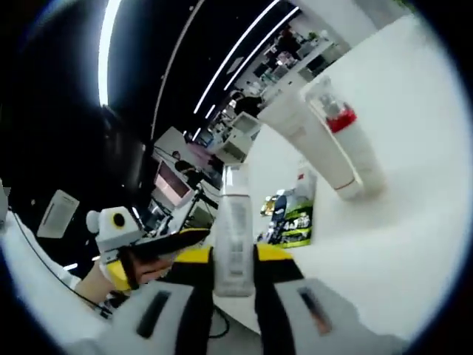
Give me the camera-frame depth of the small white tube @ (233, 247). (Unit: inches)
That's 3.9 in.
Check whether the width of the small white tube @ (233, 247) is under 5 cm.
yes
